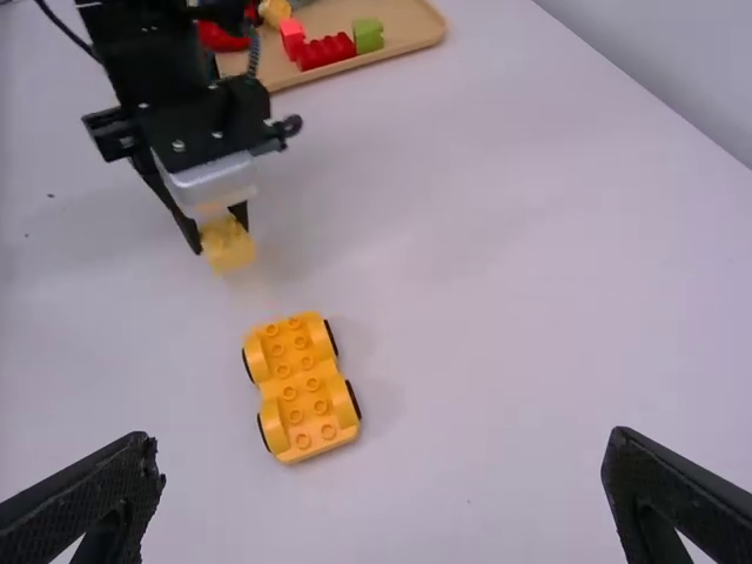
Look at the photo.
Input: If I'm looking through this camera, how far away is the held block, in mm? Roughly is fine. Answer in a sentence.
Output: The distance from the camera to the held block is 317 millimeters.
Input: Tell me the width of the held block in the real world. Measure in mm. Roughly is fine. Answer in a sentence.
Output: The breadth of the held block is about 34 millimeters.
